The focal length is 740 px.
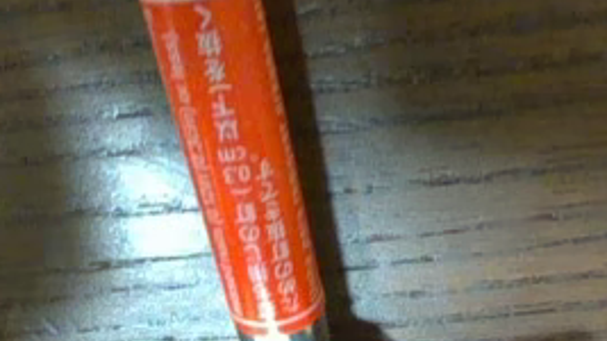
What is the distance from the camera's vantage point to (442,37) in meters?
0.071

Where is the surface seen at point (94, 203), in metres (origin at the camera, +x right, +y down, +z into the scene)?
(-0.023, 0.004, 0.082)

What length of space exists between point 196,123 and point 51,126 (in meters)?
0.022

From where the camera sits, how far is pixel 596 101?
7.3 centimetres

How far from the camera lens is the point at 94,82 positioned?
75mm

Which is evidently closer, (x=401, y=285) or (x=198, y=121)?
(x=198, y=121)

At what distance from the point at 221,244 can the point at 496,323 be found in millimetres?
38

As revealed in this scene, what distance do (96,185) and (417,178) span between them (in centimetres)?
3.5

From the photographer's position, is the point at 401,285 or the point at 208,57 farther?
the point at 401,285

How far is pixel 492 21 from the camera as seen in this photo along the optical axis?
2.75 inches

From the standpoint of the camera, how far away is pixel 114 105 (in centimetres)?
7.6

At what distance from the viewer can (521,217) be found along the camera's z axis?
0.080 meters

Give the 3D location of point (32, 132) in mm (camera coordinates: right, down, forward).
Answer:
(-29, -4, 77)

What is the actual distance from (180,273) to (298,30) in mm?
33

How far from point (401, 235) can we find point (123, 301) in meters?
0.034

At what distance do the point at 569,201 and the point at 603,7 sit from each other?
0.068 ft

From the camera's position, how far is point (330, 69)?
73 mm

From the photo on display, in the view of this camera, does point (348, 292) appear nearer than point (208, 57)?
No

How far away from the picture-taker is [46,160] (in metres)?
0.079

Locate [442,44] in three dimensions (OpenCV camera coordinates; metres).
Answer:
(0.013, -0.012, 0.071)

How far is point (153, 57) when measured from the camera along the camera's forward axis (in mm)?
73
